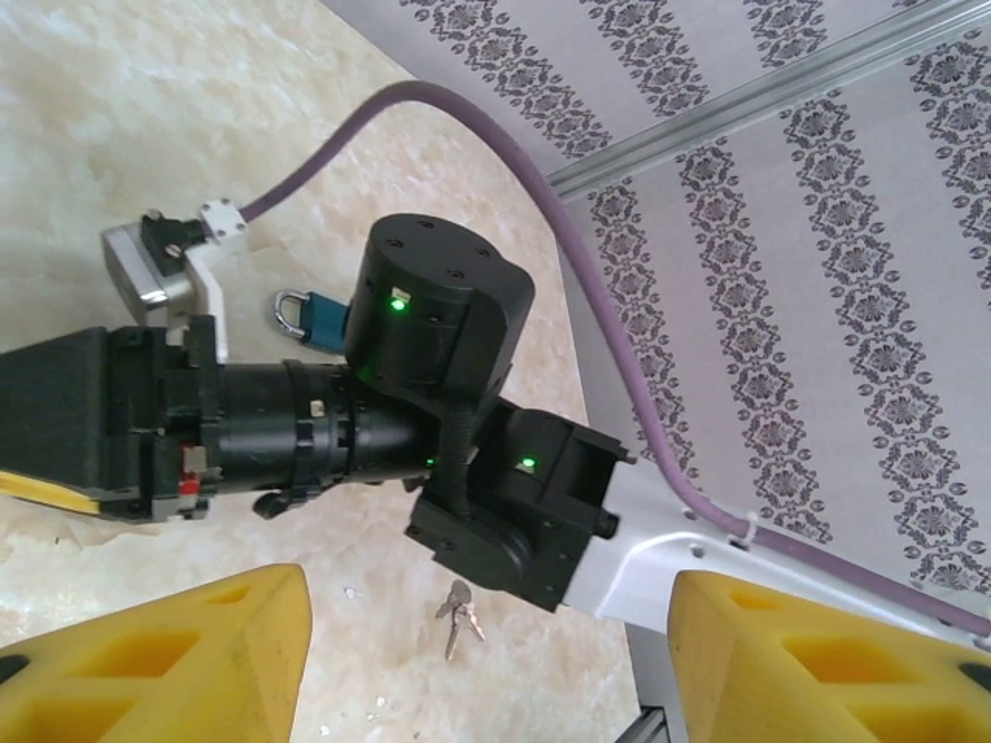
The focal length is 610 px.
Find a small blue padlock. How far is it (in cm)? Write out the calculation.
Pixel: (318, 332)
Endpoints: (302, 344), (319, 294)
Apparent size = √((319 - 302)² + (344 - 294)²) = 53 px
True size ≈ 3.7 cm
Depth = focal length × true size / apparent size = 610 × 3.7 / 53 = 42.6 cm
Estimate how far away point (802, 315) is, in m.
0.728
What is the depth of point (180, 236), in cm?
25.8
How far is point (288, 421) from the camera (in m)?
0.247
